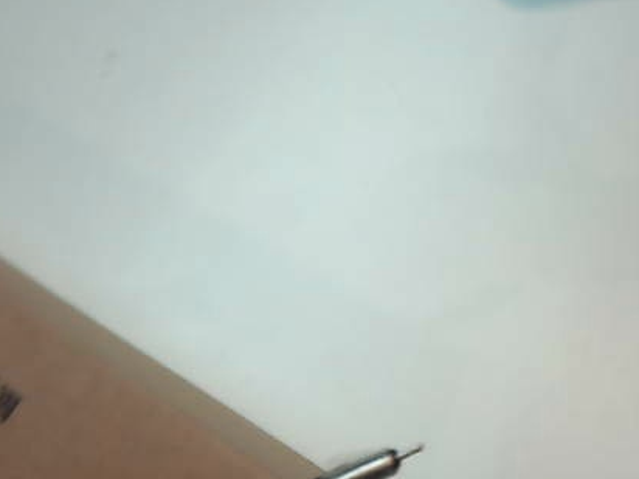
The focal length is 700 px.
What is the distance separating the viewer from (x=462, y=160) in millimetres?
274

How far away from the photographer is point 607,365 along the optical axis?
230 mm

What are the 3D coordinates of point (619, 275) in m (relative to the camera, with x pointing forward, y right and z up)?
(0.240, 0.106, -0.012)

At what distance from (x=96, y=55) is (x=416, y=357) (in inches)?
8.22

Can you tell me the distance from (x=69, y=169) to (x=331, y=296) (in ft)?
0.446

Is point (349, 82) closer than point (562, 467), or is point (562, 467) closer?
point (562, 467)

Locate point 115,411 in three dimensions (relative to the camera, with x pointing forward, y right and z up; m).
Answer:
(0.199, -0.056, -0.048)

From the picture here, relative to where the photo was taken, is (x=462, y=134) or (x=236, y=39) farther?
(x=236, y=39)

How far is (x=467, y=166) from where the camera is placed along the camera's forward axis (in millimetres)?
272

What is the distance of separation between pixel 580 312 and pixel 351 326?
8.3 centimetres

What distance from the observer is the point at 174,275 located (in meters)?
0.288

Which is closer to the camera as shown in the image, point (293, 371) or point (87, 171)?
point (293, 371)

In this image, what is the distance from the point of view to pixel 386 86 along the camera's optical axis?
11.66 inches

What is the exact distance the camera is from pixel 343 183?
0.931 feet

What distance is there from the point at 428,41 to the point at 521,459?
174mm

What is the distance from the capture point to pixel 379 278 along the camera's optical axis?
26.4cm

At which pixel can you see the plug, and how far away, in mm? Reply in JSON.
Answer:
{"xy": [373, 464], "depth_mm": 169}

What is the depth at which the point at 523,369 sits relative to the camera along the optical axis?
0.237 meters
